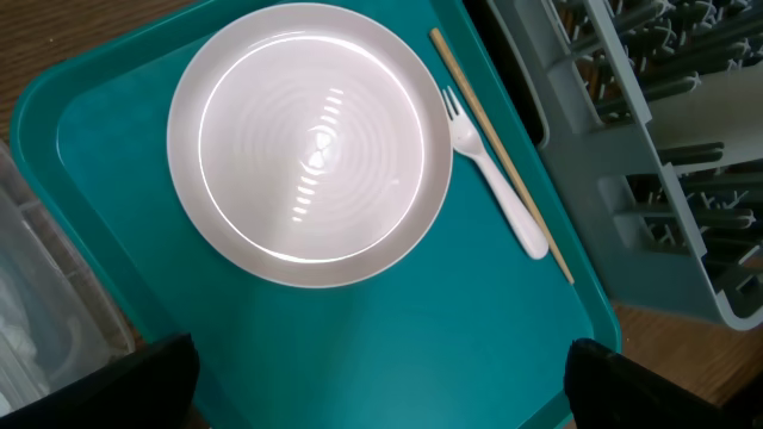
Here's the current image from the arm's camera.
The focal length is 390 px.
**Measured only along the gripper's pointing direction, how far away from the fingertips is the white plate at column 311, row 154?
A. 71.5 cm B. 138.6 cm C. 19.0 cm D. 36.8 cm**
C

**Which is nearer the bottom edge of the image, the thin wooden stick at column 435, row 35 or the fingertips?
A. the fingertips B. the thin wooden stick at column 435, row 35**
A

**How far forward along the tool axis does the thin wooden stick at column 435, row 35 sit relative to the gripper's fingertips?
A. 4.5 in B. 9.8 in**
B

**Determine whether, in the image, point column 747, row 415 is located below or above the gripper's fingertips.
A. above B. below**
B

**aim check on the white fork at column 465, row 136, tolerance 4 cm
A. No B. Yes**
A

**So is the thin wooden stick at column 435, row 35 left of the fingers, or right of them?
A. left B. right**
B

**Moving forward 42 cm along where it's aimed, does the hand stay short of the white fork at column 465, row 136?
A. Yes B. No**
B

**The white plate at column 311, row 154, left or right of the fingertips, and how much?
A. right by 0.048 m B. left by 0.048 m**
B

